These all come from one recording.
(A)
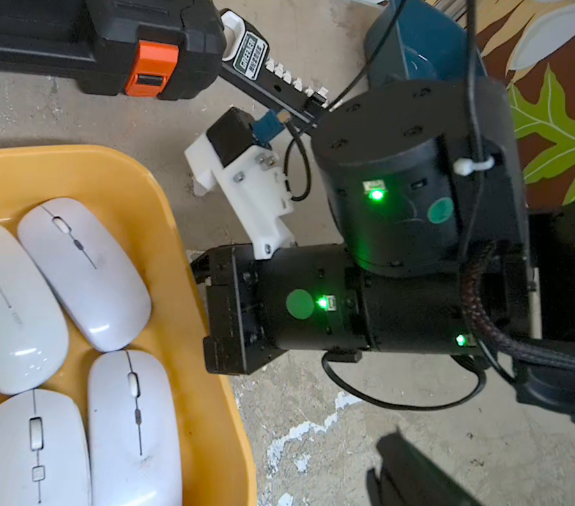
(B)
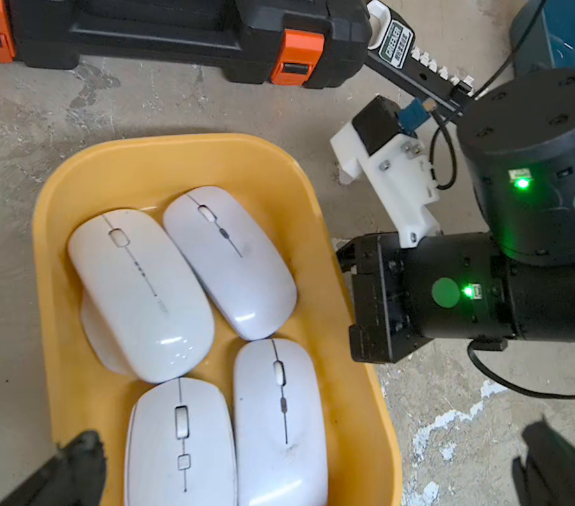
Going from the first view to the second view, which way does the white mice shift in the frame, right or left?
right
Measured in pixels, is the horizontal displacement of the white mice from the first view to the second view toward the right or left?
right
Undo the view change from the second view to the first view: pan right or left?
left
